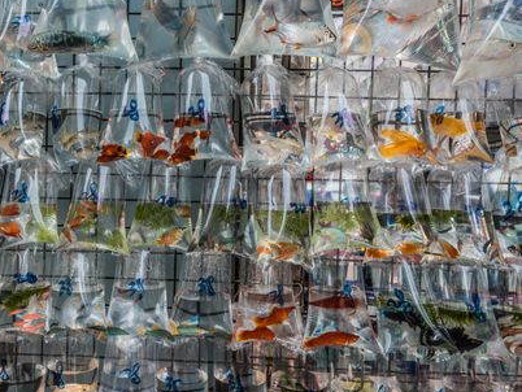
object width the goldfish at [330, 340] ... 0.03 m.
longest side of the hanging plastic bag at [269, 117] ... 0.23 m.
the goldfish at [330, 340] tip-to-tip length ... 0.12 m.
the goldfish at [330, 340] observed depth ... 1.98 m.
